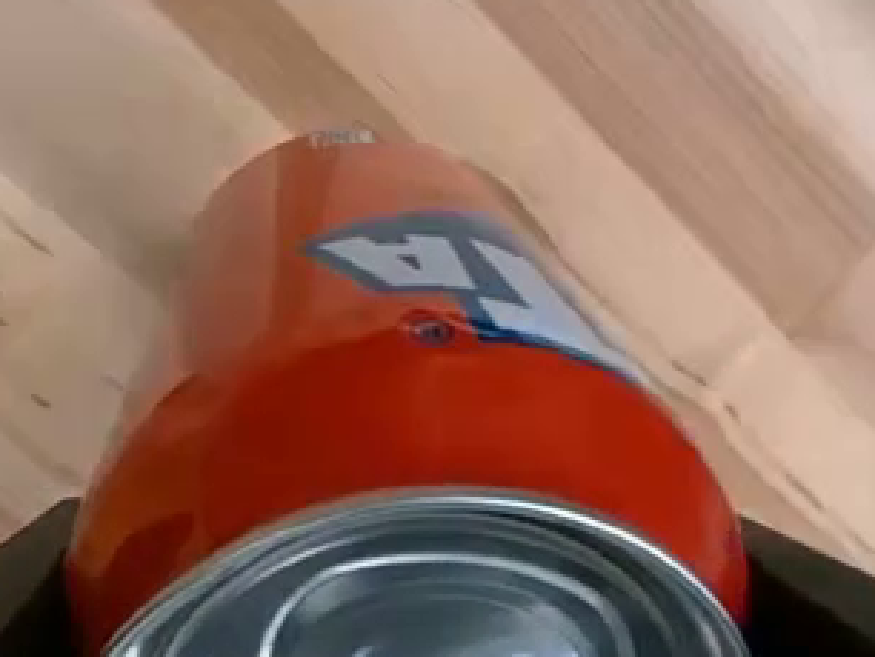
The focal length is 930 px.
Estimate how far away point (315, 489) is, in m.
0.071
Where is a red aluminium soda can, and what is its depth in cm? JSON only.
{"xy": [404, 567], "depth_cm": 7.3}
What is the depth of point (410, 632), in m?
0.075
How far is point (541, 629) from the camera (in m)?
0.076
